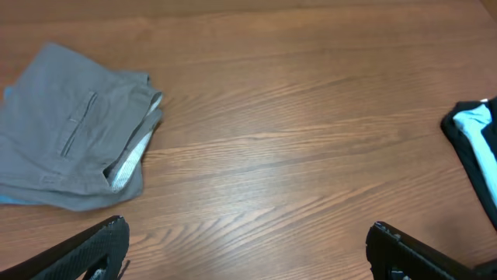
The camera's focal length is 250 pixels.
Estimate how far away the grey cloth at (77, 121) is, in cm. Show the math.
Physical size ≈ 27.5 cm
Edge pixels: (56, 205), (93, 62)
Apparent size = √((93 − 56)² + (205 − 62)²) = 148 px
Depth = focal length × physical size / apparent size = 250 × 27.5 / 148 = 46.5 cm
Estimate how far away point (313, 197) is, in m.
0.537
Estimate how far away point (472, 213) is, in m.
0.576
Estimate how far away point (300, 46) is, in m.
0.687
